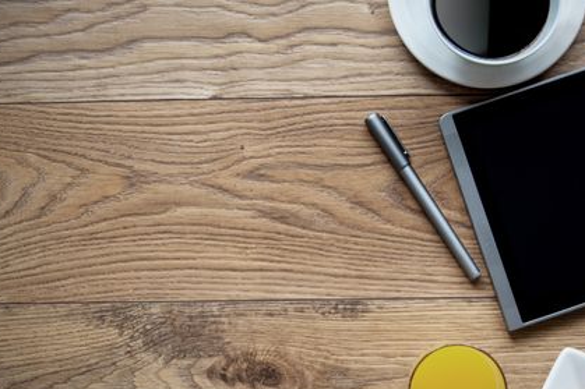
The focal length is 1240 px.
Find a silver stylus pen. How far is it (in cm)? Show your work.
Pixel: (419, 191)
Endpoints: (370, 113), (476, 279)
Size in the image = sqrt((476 - 370)^2 + (279 - 113)^2) = 197 px
Actual size ≈ 14.4 cm
Distance = focal length * actual size / size in the image = 1240 * 14.4 / 197 = 90.6 cm
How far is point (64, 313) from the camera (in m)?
0.931
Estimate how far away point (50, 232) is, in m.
0.929
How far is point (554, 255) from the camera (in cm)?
90.0
